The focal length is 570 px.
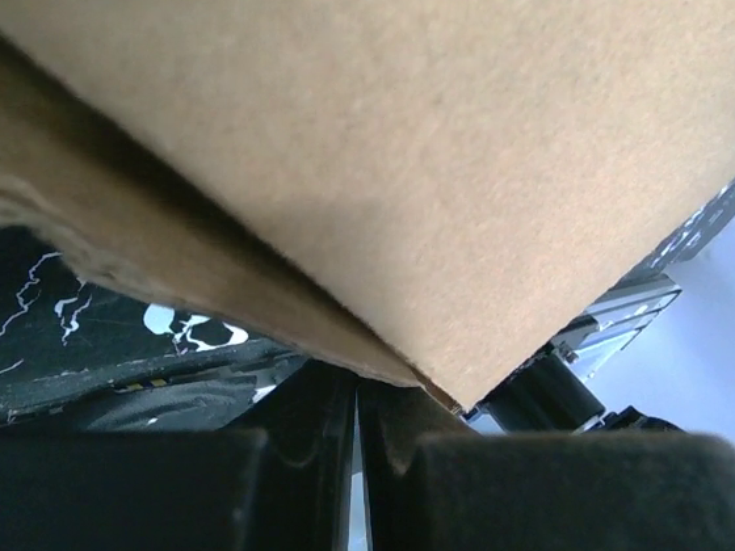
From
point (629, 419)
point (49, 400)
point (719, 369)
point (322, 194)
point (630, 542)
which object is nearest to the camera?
point (630, 542)

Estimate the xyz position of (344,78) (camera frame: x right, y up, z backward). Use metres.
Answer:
(-0.002, 0.020, -0.057)

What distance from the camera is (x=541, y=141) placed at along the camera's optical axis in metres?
0.077

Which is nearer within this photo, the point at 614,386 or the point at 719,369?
the point at 719,369

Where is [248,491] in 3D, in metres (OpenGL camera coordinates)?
(-0.008, -0.014, -0.037)

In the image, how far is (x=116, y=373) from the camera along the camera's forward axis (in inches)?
7.43

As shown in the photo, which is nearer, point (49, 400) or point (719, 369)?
point (49, 400)

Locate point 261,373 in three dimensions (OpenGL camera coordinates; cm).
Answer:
(-4.1, -3.8, -22.3)

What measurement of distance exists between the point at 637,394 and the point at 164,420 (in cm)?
57.2

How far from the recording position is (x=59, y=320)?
0.437ft

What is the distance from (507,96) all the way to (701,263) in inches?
23.22

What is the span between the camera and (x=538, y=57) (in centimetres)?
6.7

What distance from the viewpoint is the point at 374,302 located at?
0.083 m

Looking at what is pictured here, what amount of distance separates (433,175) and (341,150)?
0.015 m

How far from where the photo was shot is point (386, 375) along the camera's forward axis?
0.088 meters

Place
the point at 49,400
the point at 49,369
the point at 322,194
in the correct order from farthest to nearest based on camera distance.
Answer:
the point at 49,400 > the point at 49,369 > the point at 322,194

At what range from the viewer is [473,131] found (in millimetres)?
70

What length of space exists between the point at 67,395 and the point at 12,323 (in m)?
0.063

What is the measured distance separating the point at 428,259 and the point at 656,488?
53 millimetres

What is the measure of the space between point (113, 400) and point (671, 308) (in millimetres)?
574

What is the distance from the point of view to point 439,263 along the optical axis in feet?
0.275

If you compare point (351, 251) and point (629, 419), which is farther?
point (629, 419)

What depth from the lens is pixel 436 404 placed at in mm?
91
